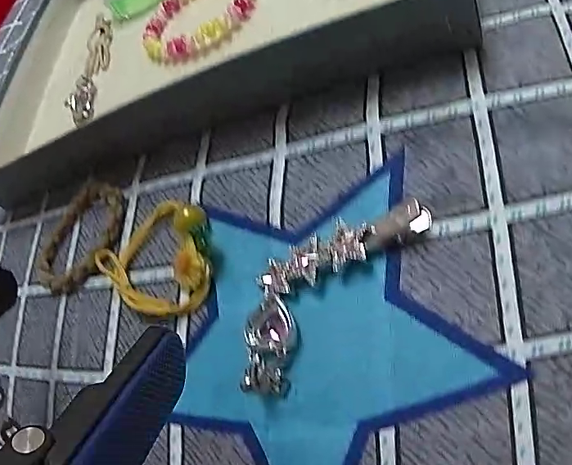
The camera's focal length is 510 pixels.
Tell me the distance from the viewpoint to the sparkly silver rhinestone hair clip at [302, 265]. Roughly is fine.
About 17 cm.
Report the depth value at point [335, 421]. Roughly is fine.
About 15 cm.
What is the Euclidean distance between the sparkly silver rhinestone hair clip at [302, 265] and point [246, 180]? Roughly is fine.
About 5 cm.
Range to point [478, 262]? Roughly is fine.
About 14 cm.
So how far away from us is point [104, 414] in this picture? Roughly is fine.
About 9 cm.
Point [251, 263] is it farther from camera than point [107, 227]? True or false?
False.
